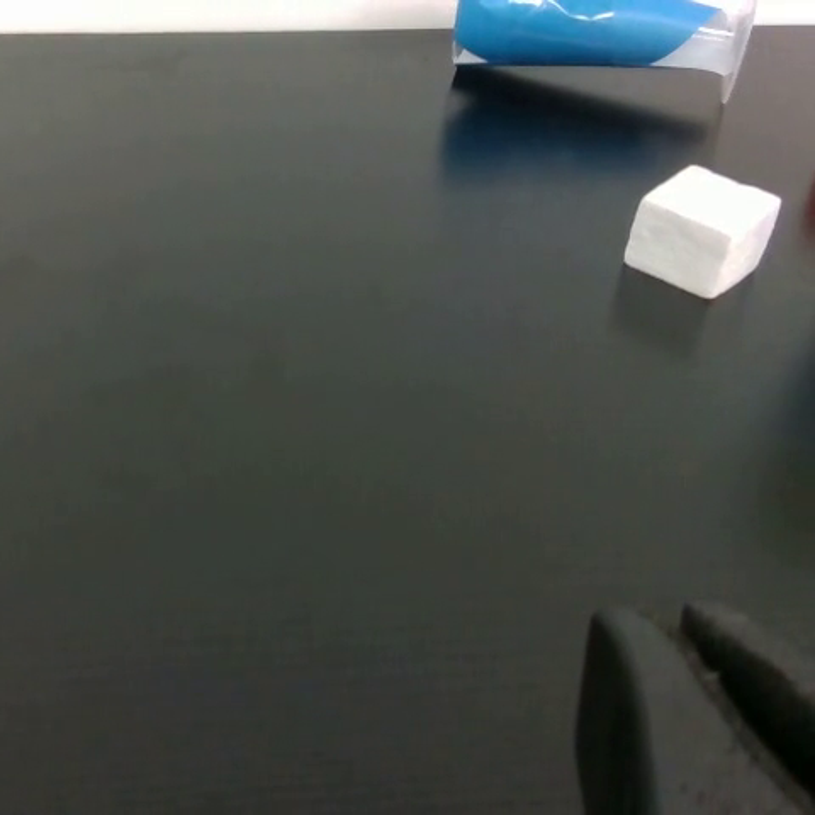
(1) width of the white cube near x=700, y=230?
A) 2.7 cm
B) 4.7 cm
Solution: B)
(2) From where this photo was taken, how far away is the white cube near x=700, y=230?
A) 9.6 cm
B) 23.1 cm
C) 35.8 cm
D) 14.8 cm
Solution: C)
